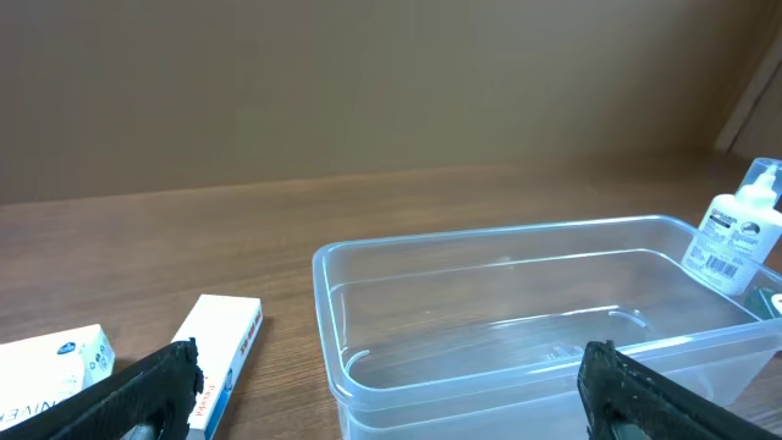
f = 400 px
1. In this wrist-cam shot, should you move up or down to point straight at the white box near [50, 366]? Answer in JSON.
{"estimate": "down"}
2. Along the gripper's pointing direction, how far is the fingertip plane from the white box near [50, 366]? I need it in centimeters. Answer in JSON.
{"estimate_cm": 11.0}
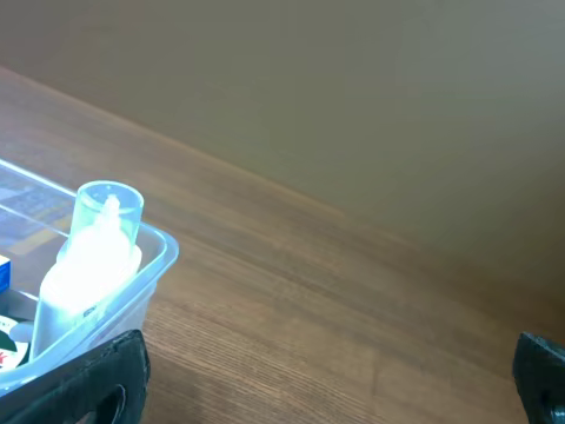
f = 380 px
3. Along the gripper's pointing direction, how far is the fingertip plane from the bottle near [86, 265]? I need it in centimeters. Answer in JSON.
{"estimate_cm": 8.9}
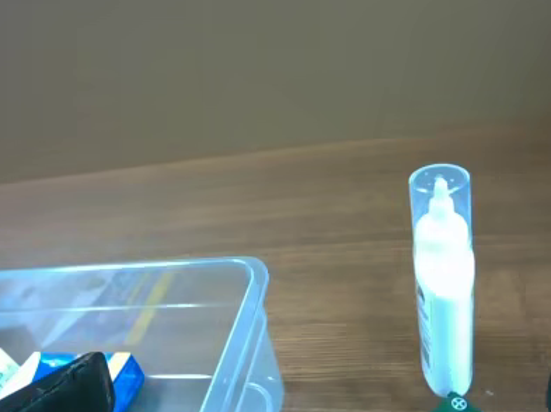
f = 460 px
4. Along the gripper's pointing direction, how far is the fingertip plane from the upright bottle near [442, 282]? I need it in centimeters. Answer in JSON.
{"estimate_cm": 11.2}
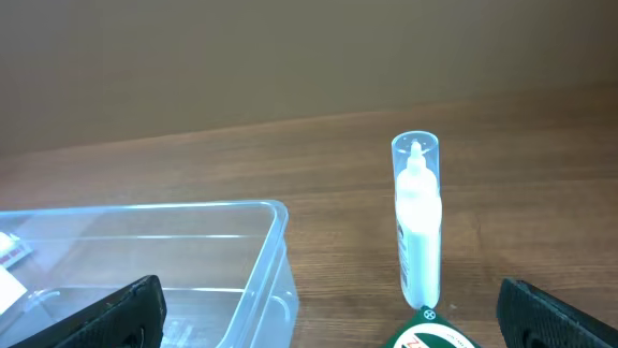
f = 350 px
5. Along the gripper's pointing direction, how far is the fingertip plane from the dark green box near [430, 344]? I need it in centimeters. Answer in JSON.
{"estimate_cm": 8.2}
